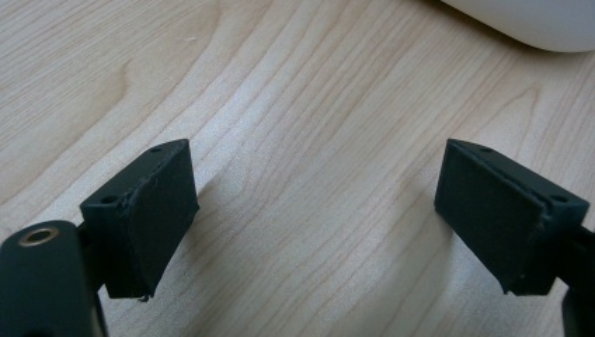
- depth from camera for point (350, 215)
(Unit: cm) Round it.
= 13
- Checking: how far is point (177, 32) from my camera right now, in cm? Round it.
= 16
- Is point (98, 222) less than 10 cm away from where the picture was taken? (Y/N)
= Y
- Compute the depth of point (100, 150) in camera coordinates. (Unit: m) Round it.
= 0.14
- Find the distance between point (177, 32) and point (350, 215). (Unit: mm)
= 127
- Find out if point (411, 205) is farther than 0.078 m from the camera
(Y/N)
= Y
